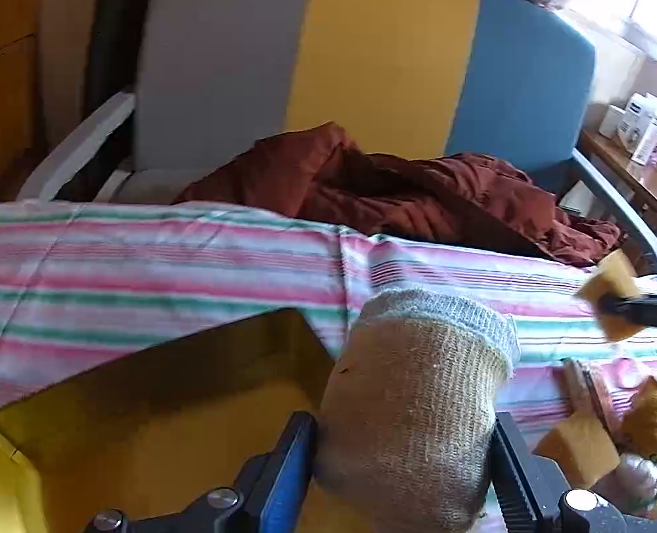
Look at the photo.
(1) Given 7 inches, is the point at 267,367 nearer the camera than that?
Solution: no
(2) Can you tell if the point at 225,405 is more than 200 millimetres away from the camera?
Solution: yes
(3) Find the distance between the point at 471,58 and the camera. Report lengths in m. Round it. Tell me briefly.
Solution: The z-distance from the camera to the point at 471,58 is 0.81 metres.
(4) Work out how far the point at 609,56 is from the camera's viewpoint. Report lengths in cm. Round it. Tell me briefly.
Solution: The distance between the lens and the point at 609,56 is 100 centimetres.
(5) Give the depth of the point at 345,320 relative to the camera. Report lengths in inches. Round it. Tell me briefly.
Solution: Looking through the camera, the point at 345,320 is about 14 inches away.
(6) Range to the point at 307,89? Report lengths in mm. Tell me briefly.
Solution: The point at 307,89 appears at a camera distance of 836 millimetres.
